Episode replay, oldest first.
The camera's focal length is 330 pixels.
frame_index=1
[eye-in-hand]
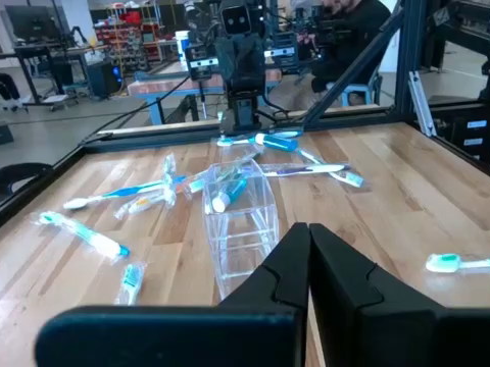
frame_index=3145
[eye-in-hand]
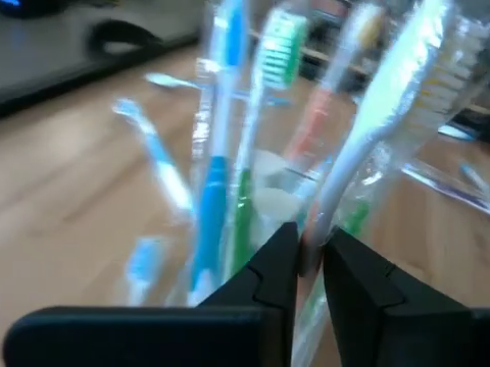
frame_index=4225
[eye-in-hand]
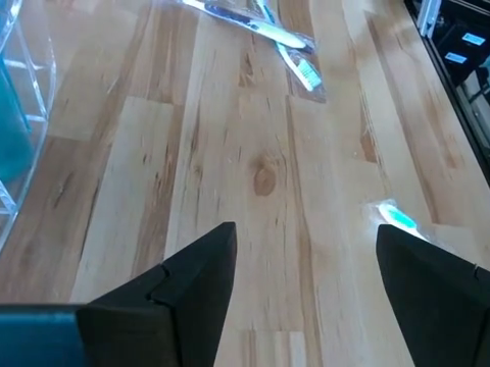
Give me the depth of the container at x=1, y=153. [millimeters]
190
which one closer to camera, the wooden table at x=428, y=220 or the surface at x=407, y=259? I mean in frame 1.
surface at x=407, y=259
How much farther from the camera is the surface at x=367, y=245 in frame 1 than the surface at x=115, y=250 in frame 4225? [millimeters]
164
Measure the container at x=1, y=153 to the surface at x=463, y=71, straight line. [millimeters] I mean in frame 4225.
742
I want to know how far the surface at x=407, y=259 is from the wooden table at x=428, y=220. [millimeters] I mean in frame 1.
86
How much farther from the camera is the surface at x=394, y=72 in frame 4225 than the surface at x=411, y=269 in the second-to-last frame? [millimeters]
129
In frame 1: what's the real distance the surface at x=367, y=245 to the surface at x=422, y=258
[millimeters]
58
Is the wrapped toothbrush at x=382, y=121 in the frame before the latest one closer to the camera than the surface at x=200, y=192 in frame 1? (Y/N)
Y
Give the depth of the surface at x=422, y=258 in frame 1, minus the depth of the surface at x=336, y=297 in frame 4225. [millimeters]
114
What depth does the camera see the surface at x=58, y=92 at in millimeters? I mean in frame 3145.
376
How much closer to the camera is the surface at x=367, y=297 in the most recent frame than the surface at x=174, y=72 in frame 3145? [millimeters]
259
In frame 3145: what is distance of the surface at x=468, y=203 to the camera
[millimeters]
340
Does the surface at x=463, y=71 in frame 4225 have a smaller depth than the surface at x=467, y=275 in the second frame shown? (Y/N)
N
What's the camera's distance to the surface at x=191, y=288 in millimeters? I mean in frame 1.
342
